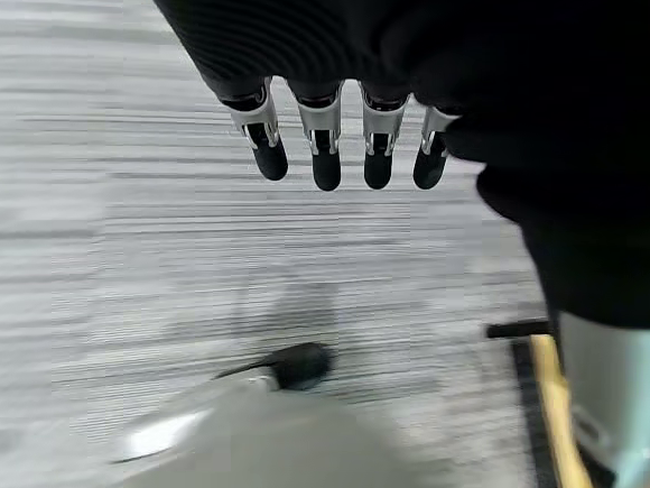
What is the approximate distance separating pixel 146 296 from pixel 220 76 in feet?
1.697

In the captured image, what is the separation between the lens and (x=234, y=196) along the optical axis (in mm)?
602

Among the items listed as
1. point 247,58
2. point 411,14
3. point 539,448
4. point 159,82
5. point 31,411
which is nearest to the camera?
point 411,14

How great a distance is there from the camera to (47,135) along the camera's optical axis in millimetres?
587

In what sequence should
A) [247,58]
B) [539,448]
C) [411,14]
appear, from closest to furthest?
1. [411,14]
2. [247,58]
3. [539,448]

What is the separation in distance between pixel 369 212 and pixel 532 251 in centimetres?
56.1

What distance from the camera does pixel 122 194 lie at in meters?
0.577

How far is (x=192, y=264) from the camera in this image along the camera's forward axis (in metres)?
0.562

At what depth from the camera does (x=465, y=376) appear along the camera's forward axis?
0.571m

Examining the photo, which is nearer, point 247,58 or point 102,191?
point 247,58

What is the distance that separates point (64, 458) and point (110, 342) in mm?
152

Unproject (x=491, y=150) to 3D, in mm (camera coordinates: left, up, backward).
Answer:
(-31, 17, -64)

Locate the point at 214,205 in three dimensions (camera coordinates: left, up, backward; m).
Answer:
(0.180, 0.062, -0.593)

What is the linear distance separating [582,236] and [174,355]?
1.824ft

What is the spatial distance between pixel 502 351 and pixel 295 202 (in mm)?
446

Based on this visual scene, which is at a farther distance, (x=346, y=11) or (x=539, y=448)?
(x=539, y=448)

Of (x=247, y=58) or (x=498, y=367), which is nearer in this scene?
(x=247, y=58)

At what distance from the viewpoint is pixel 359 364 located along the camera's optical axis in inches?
21.78

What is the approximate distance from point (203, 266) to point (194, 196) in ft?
0.387

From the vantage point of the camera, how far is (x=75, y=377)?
0.498m

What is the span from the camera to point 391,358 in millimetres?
563

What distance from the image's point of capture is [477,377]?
22.55 inches

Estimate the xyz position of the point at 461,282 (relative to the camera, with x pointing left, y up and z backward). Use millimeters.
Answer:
(-246, -69, -617)
